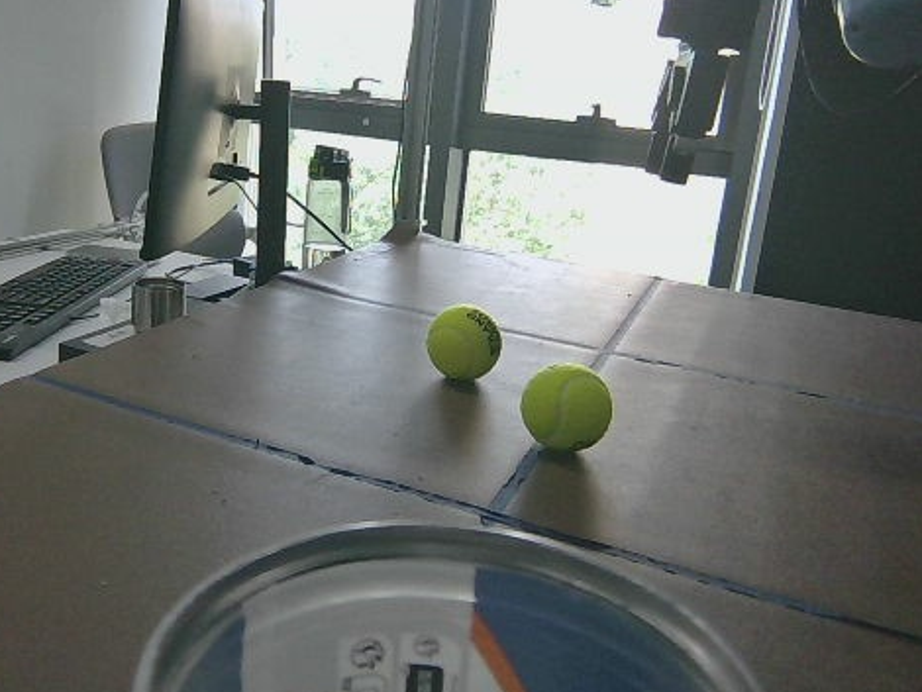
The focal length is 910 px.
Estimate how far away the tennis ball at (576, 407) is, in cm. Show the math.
Actual span ≈ 6.6 cm
Opposite edges: (520, 407), (611, 407)
Span in the image = 611 - 520 = 91 px
Distance from the camera = focal length × actual span / span in the image = 910 × 6.6 / 91 = 66.0 cm
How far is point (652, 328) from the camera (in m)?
1.040
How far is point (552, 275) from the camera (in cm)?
126.3
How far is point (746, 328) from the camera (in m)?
1.071
